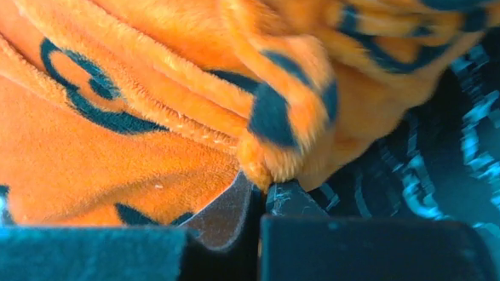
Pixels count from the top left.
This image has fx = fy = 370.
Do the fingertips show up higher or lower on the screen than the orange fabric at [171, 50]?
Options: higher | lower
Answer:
lower
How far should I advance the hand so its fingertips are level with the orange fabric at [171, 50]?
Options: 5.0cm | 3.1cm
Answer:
3.1cm
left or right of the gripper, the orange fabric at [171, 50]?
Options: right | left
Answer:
left
